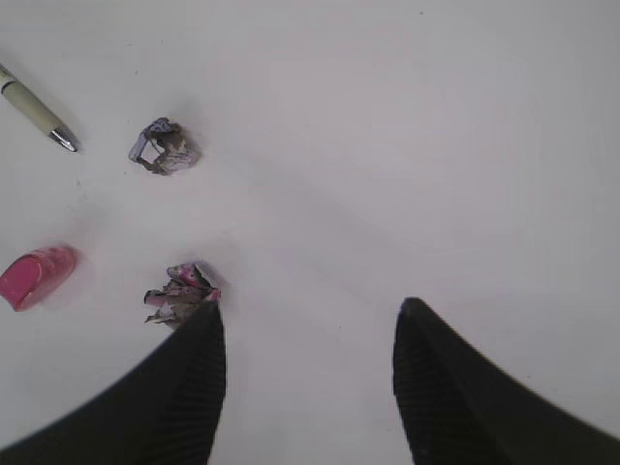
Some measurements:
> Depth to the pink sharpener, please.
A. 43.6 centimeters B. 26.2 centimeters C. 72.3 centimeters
B
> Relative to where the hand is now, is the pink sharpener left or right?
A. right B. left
B
